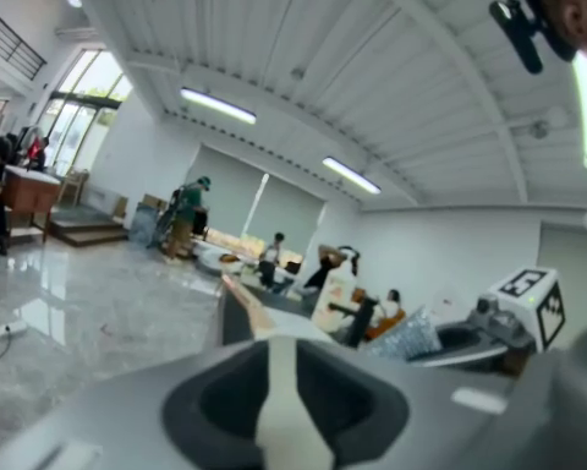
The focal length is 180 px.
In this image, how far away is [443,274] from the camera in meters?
2.652

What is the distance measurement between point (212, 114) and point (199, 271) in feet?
9.824

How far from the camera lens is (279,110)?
2271 mm

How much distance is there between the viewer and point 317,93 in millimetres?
2015

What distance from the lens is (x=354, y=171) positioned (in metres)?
2.865

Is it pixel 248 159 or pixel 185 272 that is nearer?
pixel 185 272

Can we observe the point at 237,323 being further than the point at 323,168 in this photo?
No

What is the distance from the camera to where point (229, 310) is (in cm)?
49.3

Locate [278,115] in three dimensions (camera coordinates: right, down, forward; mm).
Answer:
(-219, -1904, 2677)

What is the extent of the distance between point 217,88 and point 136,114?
99.08 inches

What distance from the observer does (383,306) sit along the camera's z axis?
2941 mm

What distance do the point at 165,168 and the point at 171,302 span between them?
10.120 ft

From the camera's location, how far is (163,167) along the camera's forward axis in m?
3.268

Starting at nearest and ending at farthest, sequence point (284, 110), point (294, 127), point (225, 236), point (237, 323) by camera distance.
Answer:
point (237, 323) < point (284, 110) < point (294, 127) < point (225, 236)

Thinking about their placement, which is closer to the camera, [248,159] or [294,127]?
[294,127]

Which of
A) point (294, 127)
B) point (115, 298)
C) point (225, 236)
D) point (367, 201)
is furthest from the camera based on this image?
point (367, 201)

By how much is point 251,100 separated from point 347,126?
4.552 feet

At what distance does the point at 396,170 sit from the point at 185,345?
3767 millimetres

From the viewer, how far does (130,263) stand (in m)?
1.914

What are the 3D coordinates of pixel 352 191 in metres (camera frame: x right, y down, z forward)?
(1.519, -1.120, 4.614)

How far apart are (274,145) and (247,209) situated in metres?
1.501

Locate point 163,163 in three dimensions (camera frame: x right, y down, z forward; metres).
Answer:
(-2.714, -1.568, 3.264)

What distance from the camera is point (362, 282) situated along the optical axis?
4006mm
